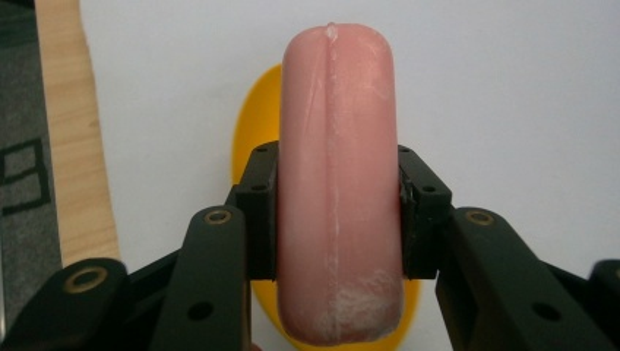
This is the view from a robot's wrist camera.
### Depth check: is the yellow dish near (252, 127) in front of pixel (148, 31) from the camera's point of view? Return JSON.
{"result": true}

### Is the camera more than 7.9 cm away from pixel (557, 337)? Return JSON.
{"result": false}

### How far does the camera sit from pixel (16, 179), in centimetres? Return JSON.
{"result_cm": 72.7}

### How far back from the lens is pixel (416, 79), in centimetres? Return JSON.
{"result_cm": 20.8}

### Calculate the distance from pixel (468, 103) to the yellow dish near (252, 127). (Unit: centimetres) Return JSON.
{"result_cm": 14.2}

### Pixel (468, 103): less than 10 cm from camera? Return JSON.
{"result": false}

